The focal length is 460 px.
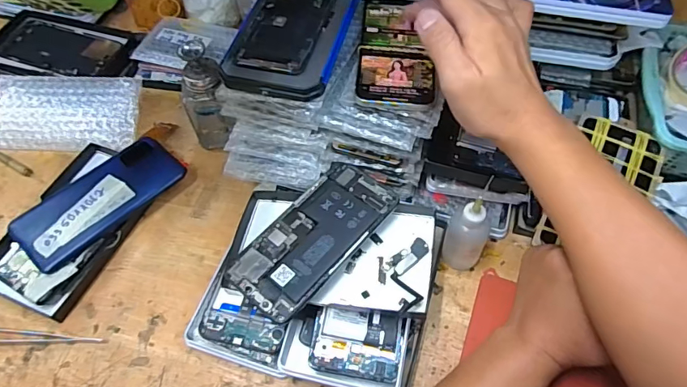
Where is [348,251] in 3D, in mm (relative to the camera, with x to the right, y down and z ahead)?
(5, 50, 397)

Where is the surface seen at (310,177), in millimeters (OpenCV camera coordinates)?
(-32, -15, 451)

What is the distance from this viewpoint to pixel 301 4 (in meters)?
0.464

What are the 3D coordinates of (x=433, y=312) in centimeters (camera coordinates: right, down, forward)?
(8.3, 11.1, 42.9)

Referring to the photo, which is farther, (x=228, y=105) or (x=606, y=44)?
(x=606, y=44)

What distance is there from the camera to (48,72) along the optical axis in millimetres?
571

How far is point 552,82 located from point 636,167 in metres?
0.142

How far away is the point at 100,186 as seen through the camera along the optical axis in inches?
18.71

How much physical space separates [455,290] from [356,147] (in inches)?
6.56

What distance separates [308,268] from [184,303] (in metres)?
0.133

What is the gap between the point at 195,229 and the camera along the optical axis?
0.482 metres

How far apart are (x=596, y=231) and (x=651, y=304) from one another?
0.052m

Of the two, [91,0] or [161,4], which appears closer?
[91,0]

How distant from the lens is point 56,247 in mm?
443

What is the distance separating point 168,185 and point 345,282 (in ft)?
0.729

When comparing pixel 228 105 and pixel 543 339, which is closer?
pixel 543 339

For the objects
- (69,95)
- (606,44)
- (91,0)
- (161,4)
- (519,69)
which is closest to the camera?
(91,0)

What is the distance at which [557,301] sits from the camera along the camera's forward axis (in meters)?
0.351

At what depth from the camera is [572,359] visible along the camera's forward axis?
0.348m

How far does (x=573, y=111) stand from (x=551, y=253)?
0.675 ft

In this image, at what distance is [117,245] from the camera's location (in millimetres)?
467

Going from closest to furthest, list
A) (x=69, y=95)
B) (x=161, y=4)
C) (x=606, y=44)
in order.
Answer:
1. (x=606, y=44)
2. (x=69, y=95)
3. (x=161, y=4)

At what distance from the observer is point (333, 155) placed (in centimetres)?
45.0
